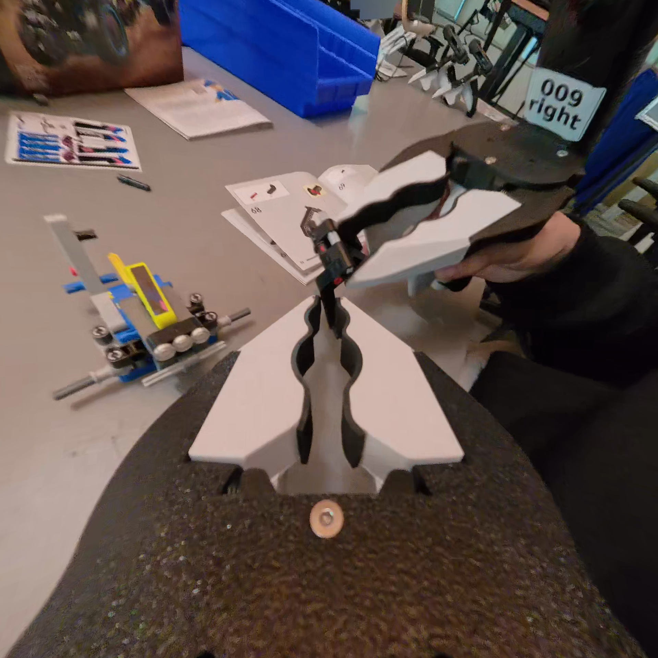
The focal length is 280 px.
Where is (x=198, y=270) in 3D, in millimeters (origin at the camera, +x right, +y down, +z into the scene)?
(-97, -43, 206)

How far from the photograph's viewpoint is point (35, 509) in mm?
112

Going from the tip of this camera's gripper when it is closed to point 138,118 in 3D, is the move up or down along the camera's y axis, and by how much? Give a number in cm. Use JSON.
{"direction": "up", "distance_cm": 20.6}

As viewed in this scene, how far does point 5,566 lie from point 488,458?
0.561 feet

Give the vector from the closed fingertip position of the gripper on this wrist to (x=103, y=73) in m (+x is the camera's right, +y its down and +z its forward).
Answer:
(-0.233, -0.249, 0.133)

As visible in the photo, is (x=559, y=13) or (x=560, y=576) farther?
(x=559, y=13)

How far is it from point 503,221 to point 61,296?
25.1 centimetres

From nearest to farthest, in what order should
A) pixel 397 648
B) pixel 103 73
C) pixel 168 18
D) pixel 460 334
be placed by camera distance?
pixel 397 648
pixel 460 334
pixel 103 73
pixel 168 18

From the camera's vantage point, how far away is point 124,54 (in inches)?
11.52

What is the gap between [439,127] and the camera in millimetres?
743

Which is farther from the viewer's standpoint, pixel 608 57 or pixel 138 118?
pixel 138 118

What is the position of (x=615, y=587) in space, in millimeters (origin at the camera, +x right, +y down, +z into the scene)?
(131, 118, 126)

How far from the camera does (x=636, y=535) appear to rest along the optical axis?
13.1 centimetres

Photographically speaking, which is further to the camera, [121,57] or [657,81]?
[657,81]

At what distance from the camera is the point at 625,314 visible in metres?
0.219

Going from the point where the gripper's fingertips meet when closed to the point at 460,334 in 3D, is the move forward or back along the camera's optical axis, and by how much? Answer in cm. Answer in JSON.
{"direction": "forward", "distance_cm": 10.7}

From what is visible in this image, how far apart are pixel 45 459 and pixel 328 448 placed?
0.132 metres

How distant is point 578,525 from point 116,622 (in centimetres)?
20.6

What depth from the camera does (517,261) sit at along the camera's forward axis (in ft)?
0.647

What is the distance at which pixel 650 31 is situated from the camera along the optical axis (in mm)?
116

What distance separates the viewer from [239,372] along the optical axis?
0.088 m

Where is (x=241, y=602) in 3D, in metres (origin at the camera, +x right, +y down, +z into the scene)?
(-0.013, 0.040, 0.041)

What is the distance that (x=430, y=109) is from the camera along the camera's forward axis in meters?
0.860

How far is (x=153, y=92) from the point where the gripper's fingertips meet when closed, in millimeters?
376

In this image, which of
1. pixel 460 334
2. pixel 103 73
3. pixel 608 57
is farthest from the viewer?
pixel 103 73

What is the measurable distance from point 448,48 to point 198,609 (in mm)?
5220

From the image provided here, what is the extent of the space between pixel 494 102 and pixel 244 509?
451.5cm
